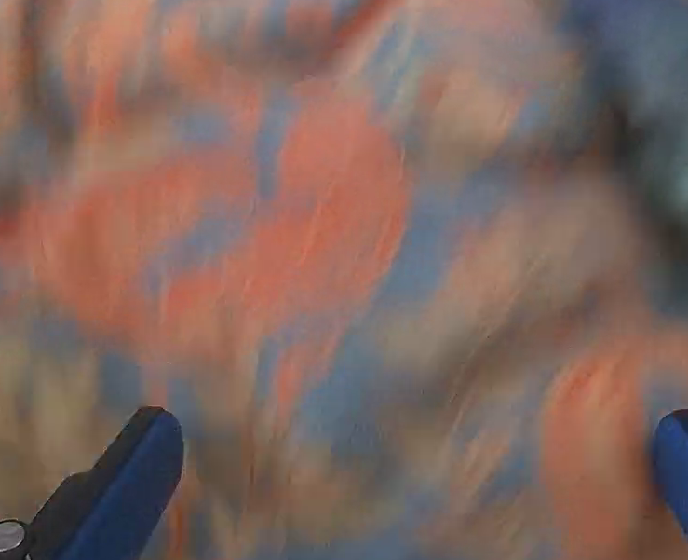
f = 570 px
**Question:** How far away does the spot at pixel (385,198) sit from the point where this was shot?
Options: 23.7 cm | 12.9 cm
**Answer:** 12.9 cm

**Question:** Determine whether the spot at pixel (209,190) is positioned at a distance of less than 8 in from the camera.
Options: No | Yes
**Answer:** Yes

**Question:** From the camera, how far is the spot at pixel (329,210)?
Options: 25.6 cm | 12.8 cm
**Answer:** 12.8 cm

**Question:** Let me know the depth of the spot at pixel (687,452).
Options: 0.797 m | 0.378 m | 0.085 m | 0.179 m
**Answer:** 0.085 m

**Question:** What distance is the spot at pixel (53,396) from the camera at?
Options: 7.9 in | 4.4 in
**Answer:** 4.4 in

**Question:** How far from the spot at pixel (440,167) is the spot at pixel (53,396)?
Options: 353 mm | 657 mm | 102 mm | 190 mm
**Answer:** 102 mm

